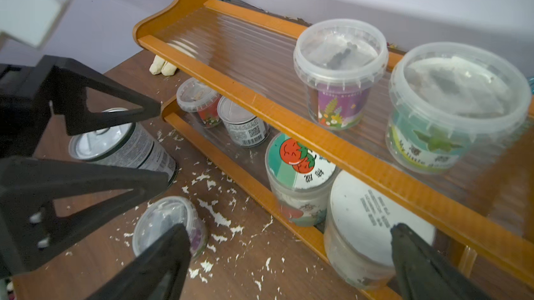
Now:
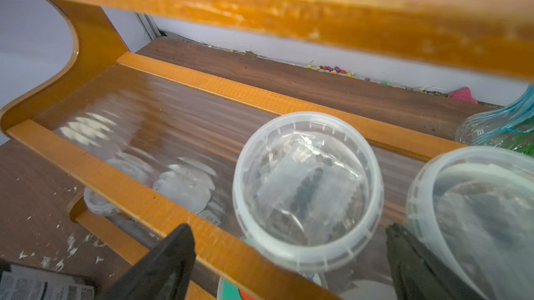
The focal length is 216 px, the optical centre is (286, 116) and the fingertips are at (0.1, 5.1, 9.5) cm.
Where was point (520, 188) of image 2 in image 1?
[468, 67]
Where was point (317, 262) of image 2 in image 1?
[339, 81]
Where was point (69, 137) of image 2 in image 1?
[176, 49]
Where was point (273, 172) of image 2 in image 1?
[319, 47]
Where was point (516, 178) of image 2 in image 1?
[468, 63]
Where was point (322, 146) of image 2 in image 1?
[352, 39]
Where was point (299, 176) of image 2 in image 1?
[335, 51]
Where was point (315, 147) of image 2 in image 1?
[347, 39]
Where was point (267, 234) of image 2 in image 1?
[313, 65]
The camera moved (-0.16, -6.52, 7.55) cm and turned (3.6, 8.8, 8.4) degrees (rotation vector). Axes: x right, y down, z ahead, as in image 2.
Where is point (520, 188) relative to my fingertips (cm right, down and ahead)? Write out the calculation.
Same point in image 1: (468, 67)
Lens distortion: small
With the camera's turn undone = (468, 67) rotated by (-3.6, -8.8, -8.4) degrees = (409, 65)
Shift in y = 65 − 188 = -123 px
Pixels from centre = 65 − 116 = -51 px
Depth = (focal length × move down − pixels from centre × move ahead) ÷ shift = (216 × (-6.52) − (-51) × 7.55) ÷ (-123) = (-1408.32 − (-385.05)) ÷ (-123) = -1023.27 ÷ (-123) = 8.3 cm
Right of the camera ≈ 9.0 cm
Down from the camera ≈ 2.6 cm
From the fingertips = (right, down, depth) − fingertips = (9.0, 2.6, 8.3) − (0.1, 5.1, 9.5) = (8.9, -2.5, -1.2) cm
Between the fingers? no
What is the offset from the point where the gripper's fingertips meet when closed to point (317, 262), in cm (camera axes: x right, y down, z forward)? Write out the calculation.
Same point in image 1: (339, 81)
Lens distortion: small
With the camera's turn undone = (339, 81) rotated by (-3.6, -8.8, -8.4) degrees = (300, 91)
Shift in y = 91 − 262 = -171 px
Pixels from centre = 91 − 116 = -25 px
Depth = (focal length × move down − pixels from centre × move ahead) ÷ shift = (216 × (-6.52) − (-25) × 7.55) ÷ (-171) = (-1408.32 − (-188.75)) ÷ (-171) = -1219.57 ÷ (-171) = 7.1 cm
Right of the camera ≈ 1.0 cm
Down from the camera ≈ 4.5 cm
From the fingertips = (right, down, depth) − fingertips = (1.0, 4.5, 7.1) − (0.1, 5.1, 9.5) = (0.9, -0.6, -2.4) cm
Between the fingers? maybe
